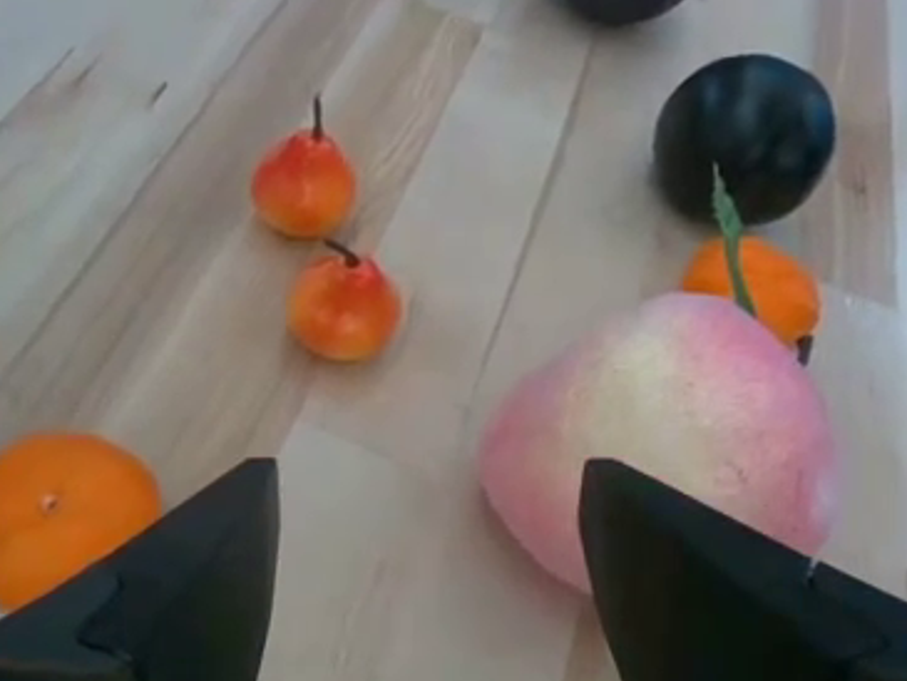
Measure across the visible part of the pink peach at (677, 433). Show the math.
Real size ≈ 7.6 cm
Opposite edges: (481, 466), (824, 410)
Size in pixels = √((824 - 481)² + (466 - 410)²) = 348 px
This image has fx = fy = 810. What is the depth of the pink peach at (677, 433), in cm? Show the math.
Distance from the camera = focal length · real size / size in pixels = 810 · 7.6 / 348 = 17.7 cm
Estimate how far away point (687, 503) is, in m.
0.090
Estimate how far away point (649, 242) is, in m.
0.285
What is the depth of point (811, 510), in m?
0.163
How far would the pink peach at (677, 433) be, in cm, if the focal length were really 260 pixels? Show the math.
Distance from the camera = focal length · real size / size in pixels = 260 · 7.6 / 348 = 5.7 cm
